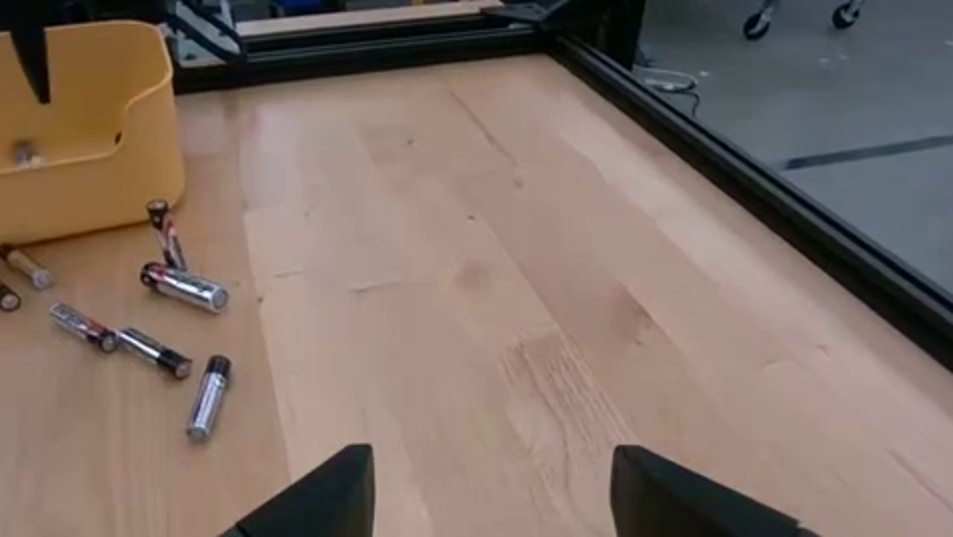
Operator: Which side edge, left or right, would the copper-tipped battery @ (159, 209) leave the frame through if it took the shortest horizontal path out?
Robot: left
Operator: Tapping the small battery @ (69, 319) on its right edge sends it which way, toward the centre or away from the centre of the image?
Robot: away from the centre
